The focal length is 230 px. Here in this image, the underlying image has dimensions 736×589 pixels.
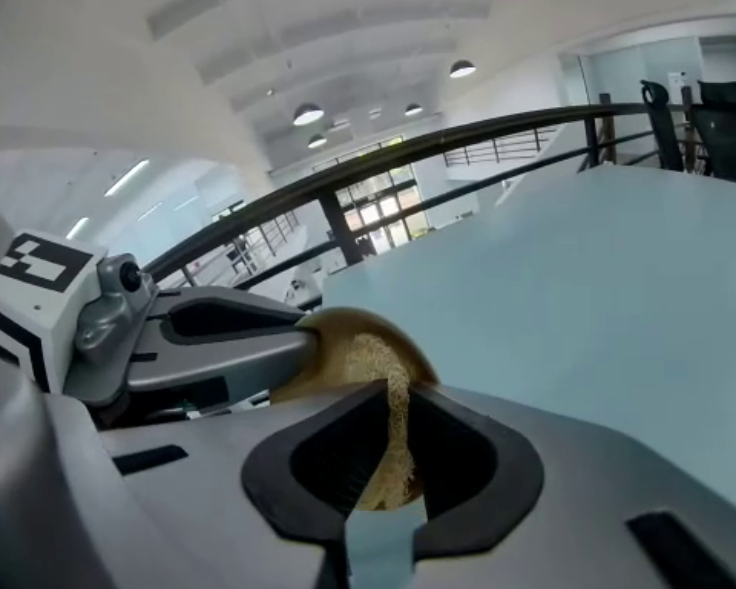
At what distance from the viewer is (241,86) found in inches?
126.30

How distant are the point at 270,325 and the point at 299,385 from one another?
4.1cm

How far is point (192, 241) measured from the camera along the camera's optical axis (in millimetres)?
681

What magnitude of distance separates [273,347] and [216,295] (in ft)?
0.20

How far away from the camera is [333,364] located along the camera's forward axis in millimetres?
137

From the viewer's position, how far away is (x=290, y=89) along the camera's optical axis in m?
3.72

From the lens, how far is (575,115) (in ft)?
2.11

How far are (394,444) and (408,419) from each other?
17 millimetres

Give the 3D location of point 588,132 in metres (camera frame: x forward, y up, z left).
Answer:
(0.706, 0.824, -1.122)

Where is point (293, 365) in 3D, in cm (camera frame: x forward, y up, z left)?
(12.8, -4.0, 4.2)

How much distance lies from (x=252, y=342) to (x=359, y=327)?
57 mm

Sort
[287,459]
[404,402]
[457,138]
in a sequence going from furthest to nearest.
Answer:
1. [457,138]
2. [404,402]
3. [287,459]

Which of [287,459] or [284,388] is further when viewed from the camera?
[284,388]

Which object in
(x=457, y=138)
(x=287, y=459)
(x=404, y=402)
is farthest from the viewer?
(x=457, y=138)

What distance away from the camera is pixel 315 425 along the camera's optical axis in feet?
0.24

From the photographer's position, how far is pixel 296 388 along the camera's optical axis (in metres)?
0.14

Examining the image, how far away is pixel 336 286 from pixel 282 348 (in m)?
0.46

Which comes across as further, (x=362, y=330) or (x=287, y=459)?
(x=362, y=330)

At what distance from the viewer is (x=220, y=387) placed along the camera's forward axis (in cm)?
10.2

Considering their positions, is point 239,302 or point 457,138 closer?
point 239,302

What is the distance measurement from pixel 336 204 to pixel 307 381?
26.85 inches

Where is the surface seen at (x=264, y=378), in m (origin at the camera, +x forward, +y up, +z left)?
(0.117, -0.044, 0.055)

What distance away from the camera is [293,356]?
12.5cm
